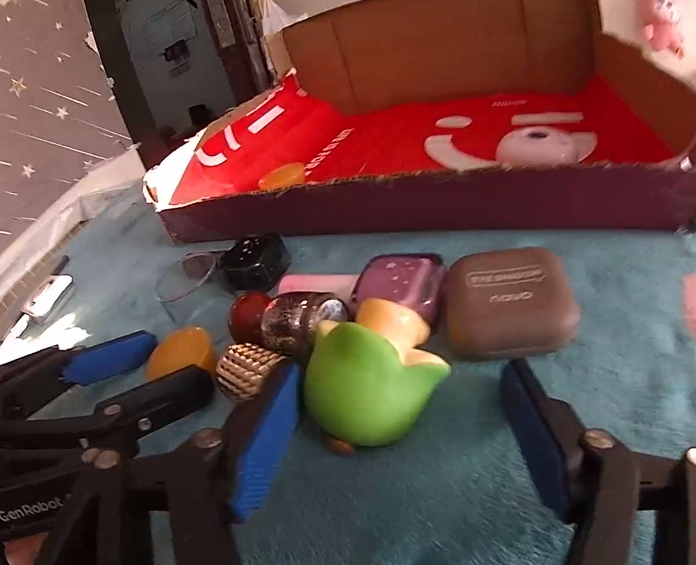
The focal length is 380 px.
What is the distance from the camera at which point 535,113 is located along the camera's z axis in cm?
28.5

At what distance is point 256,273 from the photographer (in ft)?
0.633

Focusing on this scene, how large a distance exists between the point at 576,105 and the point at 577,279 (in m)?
0.247

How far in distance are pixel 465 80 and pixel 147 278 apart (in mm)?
359

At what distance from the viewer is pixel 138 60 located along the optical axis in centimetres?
363.2

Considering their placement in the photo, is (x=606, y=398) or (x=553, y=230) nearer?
(x=606, y=398)

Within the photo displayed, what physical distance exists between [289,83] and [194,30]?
4166 millimetres

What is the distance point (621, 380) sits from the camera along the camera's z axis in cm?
9.7

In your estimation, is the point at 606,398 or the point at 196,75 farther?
the point at 196,75

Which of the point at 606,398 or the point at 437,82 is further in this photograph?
the point at 437,82

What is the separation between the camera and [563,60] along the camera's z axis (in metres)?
0.281

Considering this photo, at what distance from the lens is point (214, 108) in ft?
12.490

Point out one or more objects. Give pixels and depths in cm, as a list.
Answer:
- purple starred case (404,283): 14.4 cm
- cardboard box (462,213): 17.3 cm
- green frog-like toy (367,389): 10.3 cm
- brown case (507,304): 11.9 cm

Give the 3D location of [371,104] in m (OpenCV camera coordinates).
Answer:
(0.022, -0.209, 0.404)

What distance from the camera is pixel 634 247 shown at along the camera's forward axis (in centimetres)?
13.6

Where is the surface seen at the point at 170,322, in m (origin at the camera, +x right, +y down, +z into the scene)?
(-0.108, 0.025, 0.208)

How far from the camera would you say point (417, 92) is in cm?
37.4

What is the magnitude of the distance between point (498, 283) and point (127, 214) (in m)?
0.486
